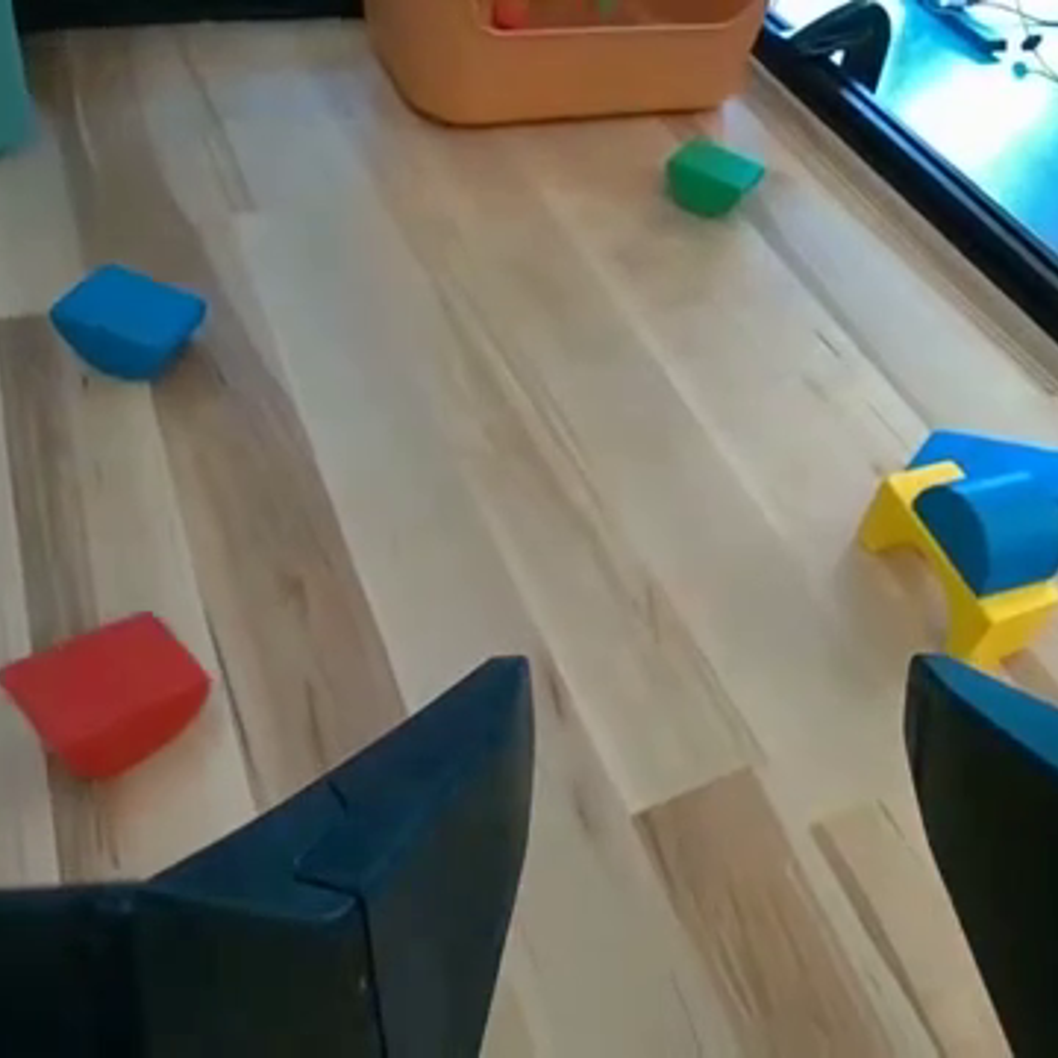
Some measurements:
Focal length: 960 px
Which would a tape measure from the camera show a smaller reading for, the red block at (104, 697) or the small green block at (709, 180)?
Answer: the red block
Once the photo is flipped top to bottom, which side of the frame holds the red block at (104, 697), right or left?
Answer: left
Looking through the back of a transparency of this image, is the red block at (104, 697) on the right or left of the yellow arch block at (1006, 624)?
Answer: right
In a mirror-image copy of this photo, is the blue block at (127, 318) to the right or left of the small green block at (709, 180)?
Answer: right
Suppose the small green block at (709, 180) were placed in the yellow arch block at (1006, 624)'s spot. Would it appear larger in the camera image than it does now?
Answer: yes
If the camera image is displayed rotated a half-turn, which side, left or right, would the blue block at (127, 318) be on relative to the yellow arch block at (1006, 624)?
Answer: right
